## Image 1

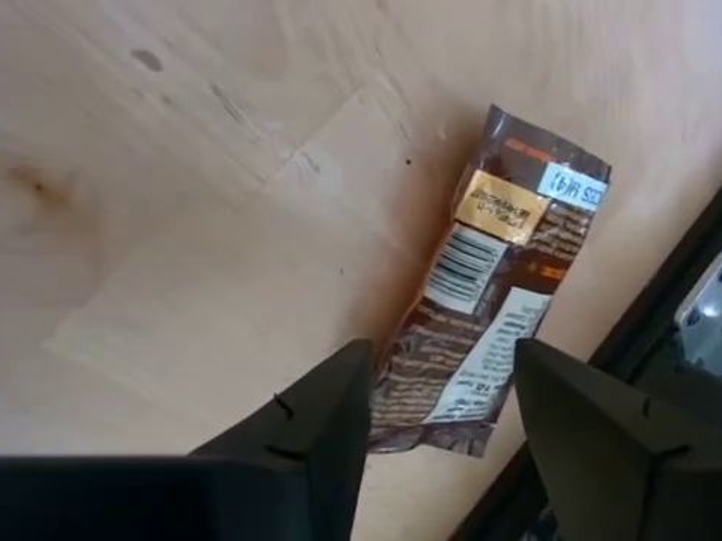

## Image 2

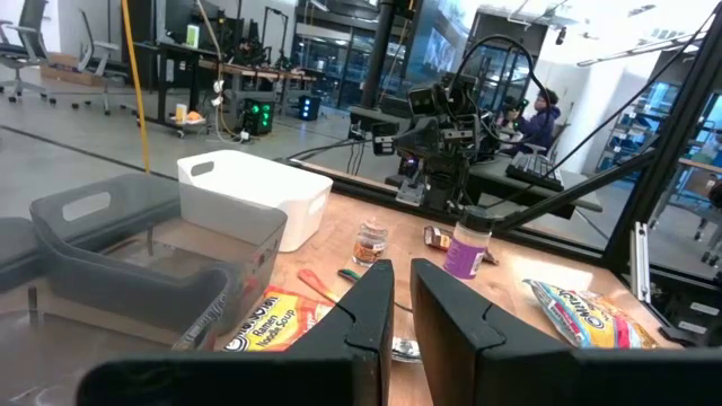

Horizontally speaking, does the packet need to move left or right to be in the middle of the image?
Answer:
Left
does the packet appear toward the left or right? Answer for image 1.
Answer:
Right
